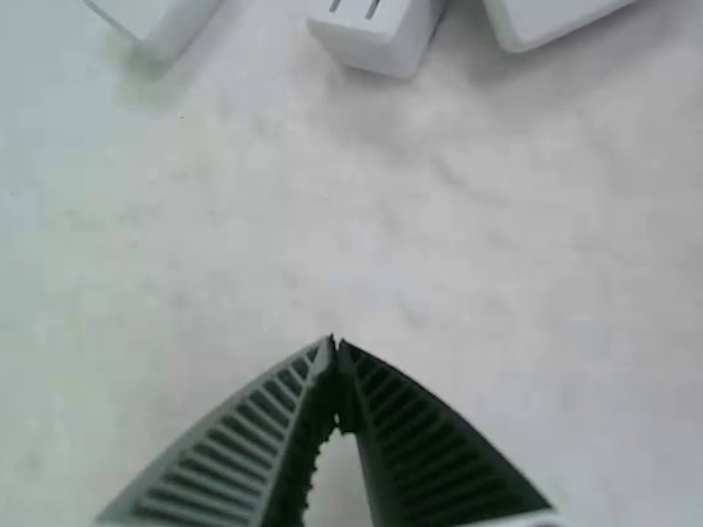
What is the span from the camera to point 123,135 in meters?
0.206

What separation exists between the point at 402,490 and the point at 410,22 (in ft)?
0.356

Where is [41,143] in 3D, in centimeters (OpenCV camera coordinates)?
(-12.2, -4.7, 22.8)

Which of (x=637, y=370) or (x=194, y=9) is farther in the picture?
(x=194, y=9)

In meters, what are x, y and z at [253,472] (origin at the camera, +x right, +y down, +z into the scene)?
(-0.015, 0.031, 0.086)

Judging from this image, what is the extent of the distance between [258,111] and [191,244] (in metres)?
0.047

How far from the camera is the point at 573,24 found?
126mm

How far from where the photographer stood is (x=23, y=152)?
0.761 ft

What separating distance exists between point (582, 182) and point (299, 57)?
0.308 feet

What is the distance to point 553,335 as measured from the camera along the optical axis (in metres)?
0.128

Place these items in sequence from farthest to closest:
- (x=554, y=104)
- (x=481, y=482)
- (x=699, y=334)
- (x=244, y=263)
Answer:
(x=244, y=263)
(x=554, y=104)
(x=699, y=334)
(x=481, y=482)

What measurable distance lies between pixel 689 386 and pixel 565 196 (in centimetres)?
4.7

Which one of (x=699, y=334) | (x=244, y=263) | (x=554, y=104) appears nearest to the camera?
(x=699, y=334)

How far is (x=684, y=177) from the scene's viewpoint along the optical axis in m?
0.120

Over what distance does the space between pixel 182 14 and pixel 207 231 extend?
69mm

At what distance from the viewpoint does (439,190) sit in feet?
0.479

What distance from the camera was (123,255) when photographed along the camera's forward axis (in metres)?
0.195

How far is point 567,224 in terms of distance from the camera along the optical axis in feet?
0.427

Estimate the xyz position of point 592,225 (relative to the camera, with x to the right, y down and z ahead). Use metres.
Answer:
(0.054, -0.009, 0.128)

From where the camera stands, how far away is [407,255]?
14.7cm

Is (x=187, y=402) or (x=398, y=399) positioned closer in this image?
(x=398, y=399)

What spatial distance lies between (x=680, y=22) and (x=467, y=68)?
4.9 centimetres
